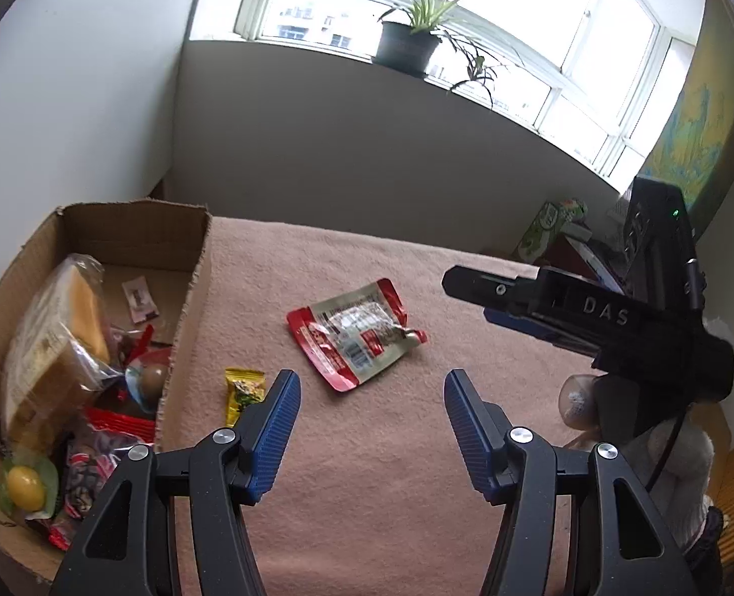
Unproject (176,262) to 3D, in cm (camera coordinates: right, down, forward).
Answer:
(-16.4, -3.0, 22.8)

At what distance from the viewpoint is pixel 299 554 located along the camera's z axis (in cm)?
12.3

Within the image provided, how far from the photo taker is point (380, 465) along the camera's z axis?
0.583ft

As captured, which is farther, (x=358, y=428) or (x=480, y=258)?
(x=480, y=258)

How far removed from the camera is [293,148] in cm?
64.7

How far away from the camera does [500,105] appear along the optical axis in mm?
1312

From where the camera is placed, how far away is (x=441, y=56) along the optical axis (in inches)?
43.41

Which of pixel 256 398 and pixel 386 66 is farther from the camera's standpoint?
pixel 386 66

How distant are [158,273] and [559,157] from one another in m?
1.038

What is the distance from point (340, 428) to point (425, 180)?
72.6 centimetres

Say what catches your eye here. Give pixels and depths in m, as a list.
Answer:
- small yellow candy [245,394]: 0.177 m
- cardboard box [198,283]: 0.170 m

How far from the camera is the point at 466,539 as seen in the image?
149 mm

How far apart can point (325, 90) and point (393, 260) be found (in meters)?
0.482

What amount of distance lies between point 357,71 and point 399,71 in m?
0.096

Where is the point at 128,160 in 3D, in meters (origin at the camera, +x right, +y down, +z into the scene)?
(-0.414, -0.236, 0.375)

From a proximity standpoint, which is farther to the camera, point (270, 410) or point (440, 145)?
point (440, 145)

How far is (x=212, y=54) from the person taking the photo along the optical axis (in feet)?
1.434

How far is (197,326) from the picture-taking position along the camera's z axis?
0.195 metres
